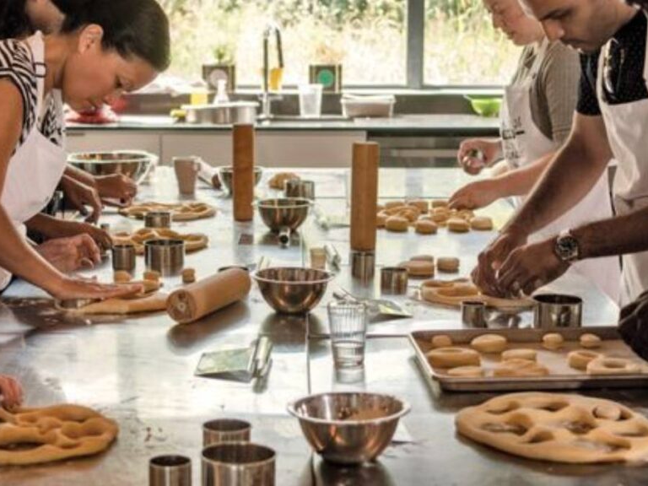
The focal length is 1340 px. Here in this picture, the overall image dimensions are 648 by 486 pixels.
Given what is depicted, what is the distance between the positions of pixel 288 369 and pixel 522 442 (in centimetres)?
62

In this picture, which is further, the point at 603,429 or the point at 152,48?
the point at 152,48

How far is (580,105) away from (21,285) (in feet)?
4.97

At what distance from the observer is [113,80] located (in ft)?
10.4

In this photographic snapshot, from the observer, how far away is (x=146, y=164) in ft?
16.0

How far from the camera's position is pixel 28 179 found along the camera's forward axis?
330 centimetres

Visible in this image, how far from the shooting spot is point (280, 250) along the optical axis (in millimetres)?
3758

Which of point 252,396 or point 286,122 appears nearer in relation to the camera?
point 252,396

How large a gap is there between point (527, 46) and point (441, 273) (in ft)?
4.19

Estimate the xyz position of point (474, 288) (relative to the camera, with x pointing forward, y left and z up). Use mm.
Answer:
(3166, -357, -107)

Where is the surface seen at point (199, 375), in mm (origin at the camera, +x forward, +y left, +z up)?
(2461, 228, -244)

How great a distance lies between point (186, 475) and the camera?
1762 mm

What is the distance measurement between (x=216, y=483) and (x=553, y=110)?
2584 millimetres

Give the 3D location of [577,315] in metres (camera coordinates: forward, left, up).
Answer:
(2.79, -0.53, -0.15)

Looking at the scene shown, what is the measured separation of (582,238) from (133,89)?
3.70 feet

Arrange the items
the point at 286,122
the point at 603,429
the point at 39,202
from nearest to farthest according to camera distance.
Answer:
1. the point at 603,429
2. the point at 39,202
3. the point at 286,122

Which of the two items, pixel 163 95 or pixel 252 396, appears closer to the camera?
pixel 252 396

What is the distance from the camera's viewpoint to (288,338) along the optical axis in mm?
2779

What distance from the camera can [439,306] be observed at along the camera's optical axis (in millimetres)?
3111

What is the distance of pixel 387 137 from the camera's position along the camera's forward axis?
6.55 meters

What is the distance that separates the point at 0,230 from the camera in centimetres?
288

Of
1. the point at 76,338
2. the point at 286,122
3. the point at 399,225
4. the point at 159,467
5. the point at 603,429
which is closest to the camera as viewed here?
the point at 159,467

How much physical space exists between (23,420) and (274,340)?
2.43ft
